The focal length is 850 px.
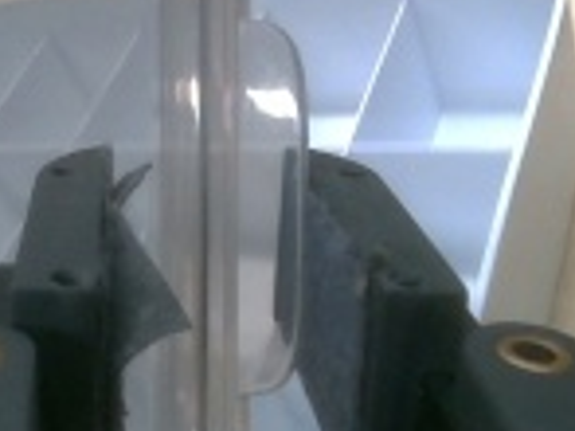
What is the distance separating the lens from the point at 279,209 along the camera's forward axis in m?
0.09

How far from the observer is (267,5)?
1.137ft

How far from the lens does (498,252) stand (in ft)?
0.70

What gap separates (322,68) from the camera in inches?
14.00

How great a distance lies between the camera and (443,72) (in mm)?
338

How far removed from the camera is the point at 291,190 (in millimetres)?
91

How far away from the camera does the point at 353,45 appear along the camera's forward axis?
13.51 inches

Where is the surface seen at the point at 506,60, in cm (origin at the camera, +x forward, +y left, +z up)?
(32.4, -7.7, 5.6)

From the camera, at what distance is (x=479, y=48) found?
1.067 ft

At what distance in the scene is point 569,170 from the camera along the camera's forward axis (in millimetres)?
293

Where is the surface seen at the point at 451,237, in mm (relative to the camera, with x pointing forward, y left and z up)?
(291, -51, -6)
